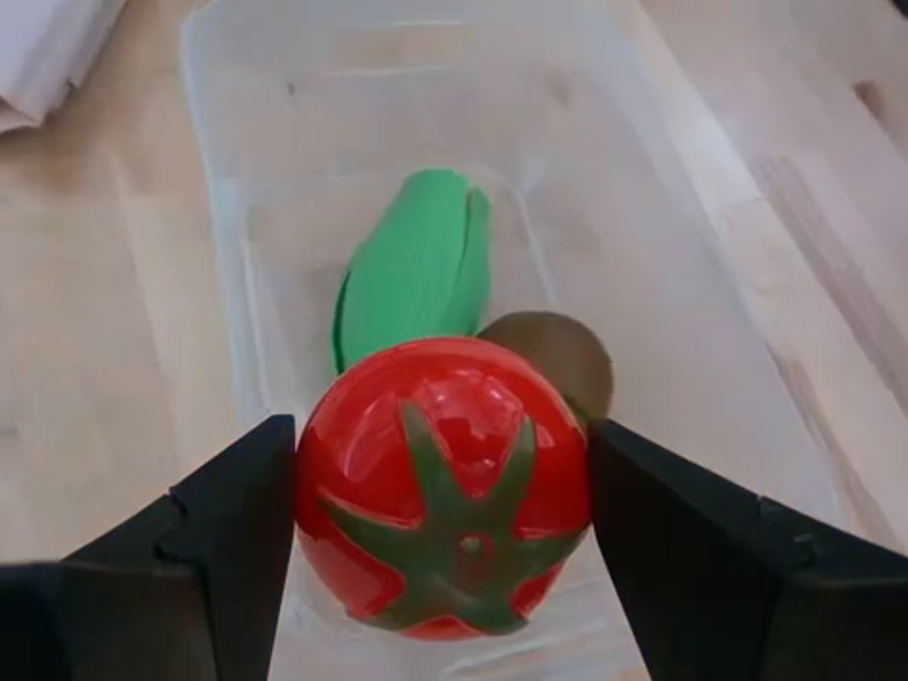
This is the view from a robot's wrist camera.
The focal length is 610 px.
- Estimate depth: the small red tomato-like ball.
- 0.093 meters
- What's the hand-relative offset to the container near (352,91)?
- Left: 0.032 meters / up: 0.070 meters / forward: 0.206 meters
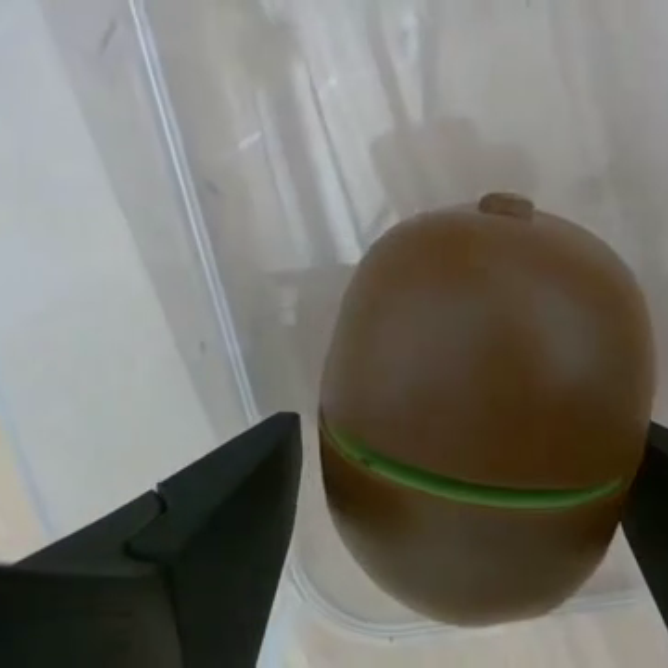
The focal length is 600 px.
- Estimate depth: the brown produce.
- 0.084 meters
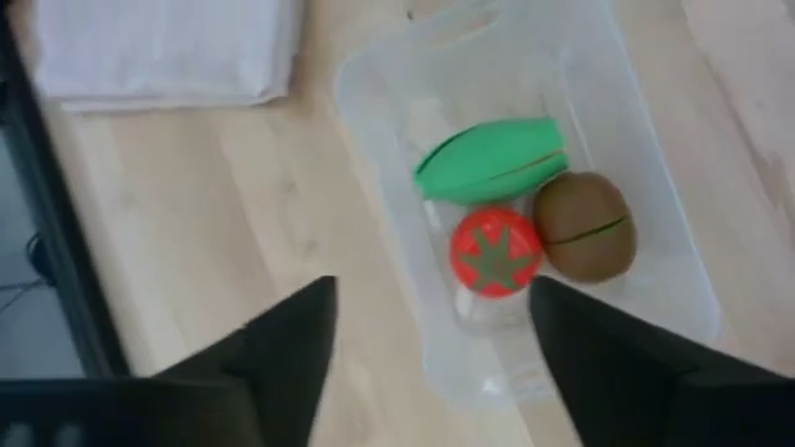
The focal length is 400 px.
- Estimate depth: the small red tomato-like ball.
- 0.226 meters
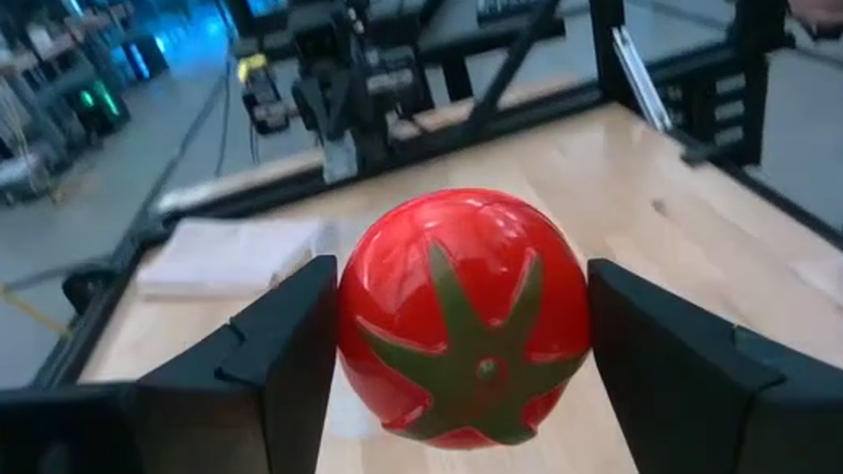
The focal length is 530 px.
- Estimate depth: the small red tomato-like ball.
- 0.093 meters
